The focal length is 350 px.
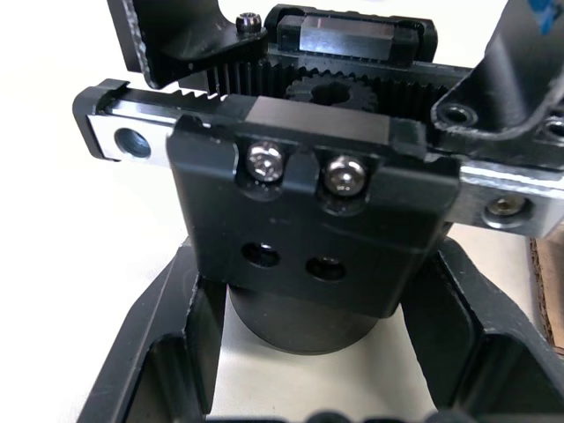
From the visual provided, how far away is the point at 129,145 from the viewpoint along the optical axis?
6.2 centimetres

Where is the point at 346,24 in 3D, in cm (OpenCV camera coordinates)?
(1.3, -3.7, 6.8)

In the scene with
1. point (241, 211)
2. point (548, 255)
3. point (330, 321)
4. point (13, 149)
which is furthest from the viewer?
point (13, 149)

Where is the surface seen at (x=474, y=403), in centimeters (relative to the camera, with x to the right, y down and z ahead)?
(3.4, 3.5, 6.1)

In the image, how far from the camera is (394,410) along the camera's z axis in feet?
0.269

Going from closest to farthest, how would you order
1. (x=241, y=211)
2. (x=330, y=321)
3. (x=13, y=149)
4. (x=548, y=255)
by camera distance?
(x=241, y=211) → (x=330, y=321) → (x=548, y=255) → (x=13, y=149)

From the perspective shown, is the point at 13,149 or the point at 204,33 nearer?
the point at 204,33

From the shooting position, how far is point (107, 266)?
10.6cm

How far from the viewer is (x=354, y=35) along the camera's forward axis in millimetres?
66

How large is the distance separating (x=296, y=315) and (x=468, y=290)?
34 millimetres

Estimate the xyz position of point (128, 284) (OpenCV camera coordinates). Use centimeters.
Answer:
(-4.5, 2.2, 10.2)

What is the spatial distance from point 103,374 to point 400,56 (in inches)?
2.99

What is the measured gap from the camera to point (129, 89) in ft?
0.205

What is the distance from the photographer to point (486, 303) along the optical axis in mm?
60

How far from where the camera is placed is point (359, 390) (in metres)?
0.085

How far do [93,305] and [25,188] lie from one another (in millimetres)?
63

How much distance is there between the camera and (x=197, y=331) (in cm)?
6.2

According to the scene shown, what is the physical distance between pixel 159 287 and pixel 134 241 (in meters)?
0.052

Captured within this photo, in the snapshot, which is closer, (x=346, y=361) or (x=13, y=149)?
(x=346, y=361)

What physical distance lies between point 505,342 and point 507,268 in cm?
6.4

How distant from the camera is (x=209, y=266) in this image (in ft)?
0.200
